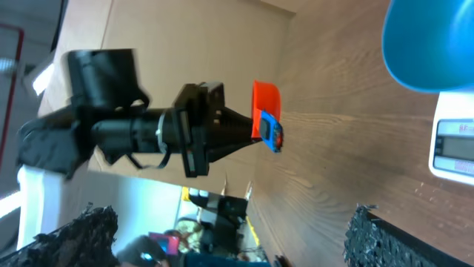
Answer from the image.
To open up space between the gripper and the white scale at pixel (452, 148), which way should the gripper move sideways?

left

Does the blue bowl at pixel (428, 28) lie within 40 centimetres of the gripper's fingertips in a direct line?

Yes.

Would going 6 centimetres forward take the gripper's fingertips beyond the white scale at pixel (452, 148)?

No.

